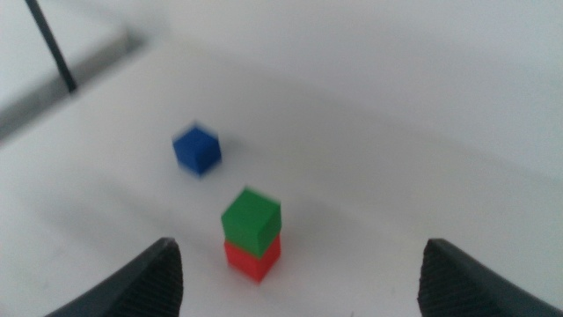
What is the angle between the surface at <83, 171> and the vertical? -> Approx. 90 deg
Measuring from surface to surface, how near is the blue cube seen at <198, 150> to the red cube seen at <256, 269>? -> Approx. 15.4 centimetres
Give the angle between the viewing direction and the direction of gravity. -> Approx. 43 deg
